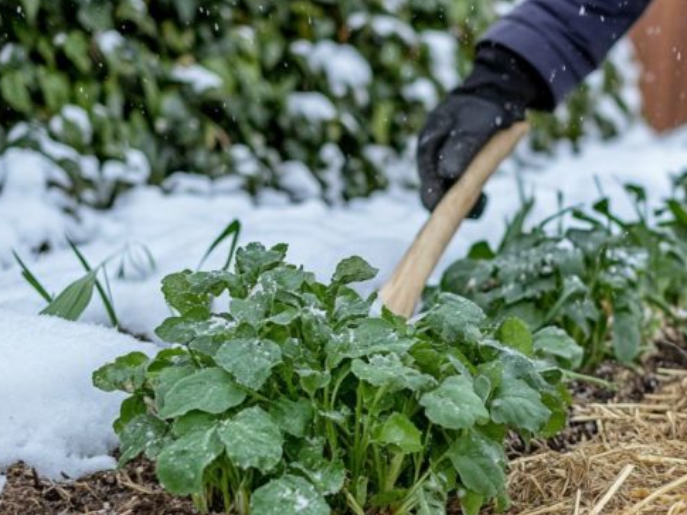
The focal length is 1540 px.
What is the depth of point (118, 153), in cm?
175.8
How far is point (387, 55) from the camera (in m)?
2.048
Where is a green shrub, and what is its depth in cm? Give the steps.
Pixel: (327, 398)
Opposite edges: (94, 381), (561, 415)
Apparent span = √((561 - 94)² + (415 - 381)²) = 468 px
Real span ≈ 34.6 cm
Distance from the camera = focal length · real span / apparent span = 1540 · 34.6 / 468 = 113.9 cm
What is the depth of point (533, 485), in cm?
123.6
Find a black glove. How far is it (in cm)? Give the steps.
Pixel: (475, 119)
Opposite edges: (421, 201), (521, 60)
Apparent span = √((521 - 421)² + (201 - 60)²) = 173 px
Real span ≈ 17.2 cm
Distance from the camera = focal length · real span / apparent span = 1540 · 17.2 / 173 = 153.1 cm
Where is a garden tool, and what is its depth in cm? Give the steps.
Pixel: (445, 224)
Opposite edges: (388, 307), (521, 120)
Apparent span = √((521 - 388)² + (307 - 120)²) = 229 px
Real span ≈ 21.1 cm
Distance from the camera = focal length · real span / apparent span = 1540 · 21.1 / 229 = 141.9 cm
